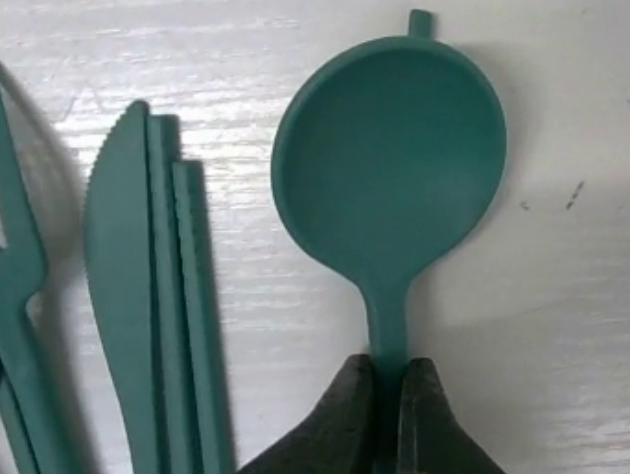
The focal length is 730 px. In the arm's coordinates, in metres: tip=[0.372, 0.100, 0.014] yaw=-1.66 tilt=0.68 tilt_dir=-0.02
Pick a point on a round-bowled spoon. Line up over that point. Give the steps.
Round-bowled spoon: pixel (389, 150)
Spot straight below the gripper: (392, 372)
Gap right in the picture: about 0.000 m
Gap up in the picture: about 0.045 m
Picture right, in the arm's axes = (cos(yaw), sin(yaw)) = (cos(-1.66), sin(-1.66)) = (-0.089, -0.996)
Picture up, in the arm's axes = (-sin(yaw), cos(yaw)) = (0.996, -0.089)
Move = gap right * picture right + gap up * picture up = 0.000 * (-0.089, -0.996) + 0.045 * (0.996, -0.089) = (0.045, -0.004) m
Goal = tip + move = (0.372, 0.100) + (0.045, -0.004) = (0.417, 0.096) m
Distance to move = sqrt(0.045^2 + (-0.004)^2) = 0.045 m
Lined up before the move (within 0.02 m)? 0.045 >= 0.02, so no
